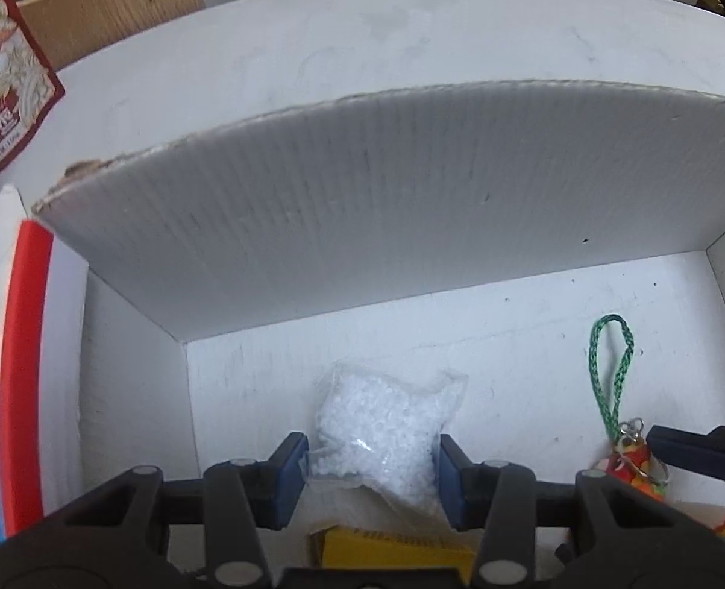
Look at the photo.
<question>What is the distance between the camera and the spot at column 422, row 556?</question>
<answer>roughly 12.3cm</answer>
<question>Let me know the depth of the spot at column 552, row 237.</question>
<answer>roughly 15.9cm</answer>
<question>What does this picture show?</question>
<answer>A robot gripper reaches into an open white cardboard box, with its fingers on either side of a clear plastic packet of small white granules, near a yellow item and a colorful trinket on a green cord.</answer>
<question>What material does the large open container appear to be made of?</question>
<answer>It appears to be made of corrugated cardboard.</answer>
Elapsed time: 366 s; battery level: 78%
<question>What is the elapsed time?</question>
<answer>The elapsed time is 366 s.</answer>
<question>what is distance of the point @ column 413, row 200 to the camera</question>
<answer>roughly 12.9cm</answer>
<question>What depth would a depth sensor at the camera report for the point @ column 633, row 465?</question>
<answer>roughly 14.1cm</answer>
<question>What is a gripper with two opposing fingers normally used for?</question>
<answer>It is normally used for grasping and holding objects so they can be picked up or moved.</answer>
